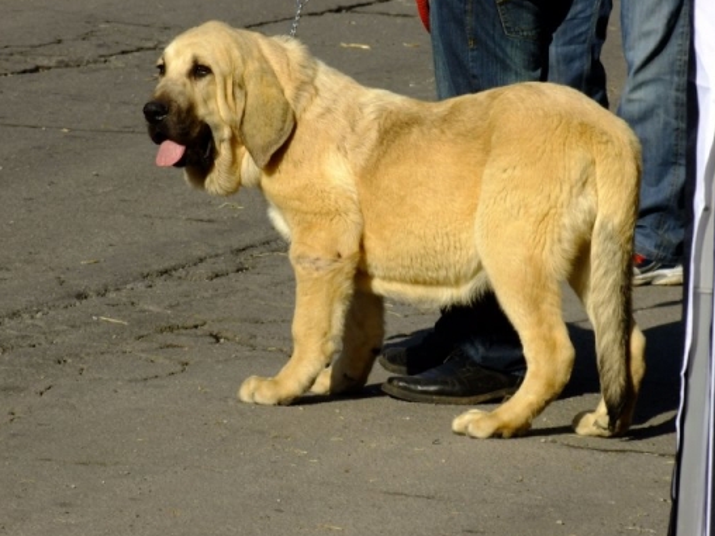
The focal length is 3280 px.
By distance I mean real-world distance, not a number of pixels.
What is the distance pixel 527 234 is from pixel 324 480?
93 centimetres

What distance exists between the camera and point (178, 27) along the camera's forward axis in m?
21.7

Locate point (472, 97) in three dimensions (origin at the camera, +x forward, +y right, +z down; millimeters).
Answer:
(10023, 351, -521)

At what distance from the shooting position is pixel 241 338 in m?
11.7

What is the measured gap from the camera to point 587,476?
931 cm

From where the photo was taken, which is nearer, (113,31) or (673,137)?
(673,137)

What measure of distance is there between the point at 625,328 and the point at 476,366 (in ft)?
3.91

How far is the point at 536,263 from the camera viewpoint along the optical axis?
30.9ft

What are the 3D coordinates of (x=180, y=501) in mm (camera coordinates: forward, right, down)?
(8766, -473, 625)

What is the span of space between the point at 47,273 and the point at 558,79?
7.04ft

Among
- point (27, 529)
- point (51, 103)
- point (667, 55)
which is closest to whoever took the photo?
point (27, 529)

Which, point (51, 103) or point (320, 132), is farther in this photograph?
point (51, 103)

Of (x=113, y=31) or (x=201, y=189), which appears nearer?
(x=201, y=189)

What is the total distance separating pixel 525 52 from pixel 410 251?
2.90 feet

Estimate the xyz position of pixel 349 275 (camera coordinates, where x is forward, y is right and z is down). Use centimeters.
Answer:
(998, -2, 2)

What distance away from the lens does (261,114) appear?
991 cm

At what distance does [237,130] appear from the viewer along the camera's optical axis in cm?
1006

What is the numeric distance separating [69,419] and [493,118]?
5.20 ft

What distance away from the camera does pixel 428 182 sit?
32.4 ft

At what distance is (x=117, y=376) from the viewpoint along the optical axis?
35.5 ft

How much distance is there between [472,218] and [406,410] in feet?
3.11

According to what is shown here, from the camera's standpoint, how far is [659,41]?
12938mm

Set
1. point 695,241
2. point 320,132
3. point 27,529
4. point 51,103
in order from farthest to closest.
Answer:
1. point 51,103
2. point 320,132
3. point 27,529
4. point 695,241
